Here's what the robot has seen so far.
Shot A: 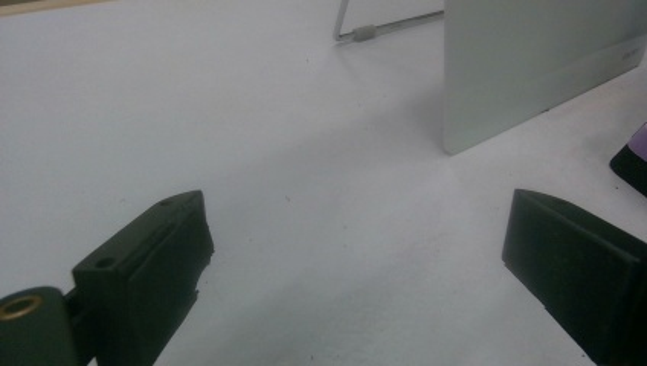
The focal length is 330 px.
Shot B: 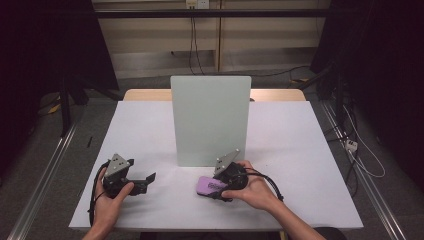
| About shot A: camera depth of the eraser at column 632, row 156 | 17 cm |
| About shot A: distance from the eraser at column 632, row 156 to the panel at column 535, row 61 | 7 cm |
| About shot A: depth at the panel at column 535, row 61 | 19 cm |
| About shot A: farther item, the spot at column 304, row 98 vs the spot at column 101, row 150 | the spot at column 304, row 98 |
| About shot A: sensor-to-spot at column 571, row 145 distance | 20 cm |
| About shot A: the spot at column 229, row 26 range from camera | 29 cm |
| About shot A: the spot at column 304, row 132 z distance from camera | 20 cm |
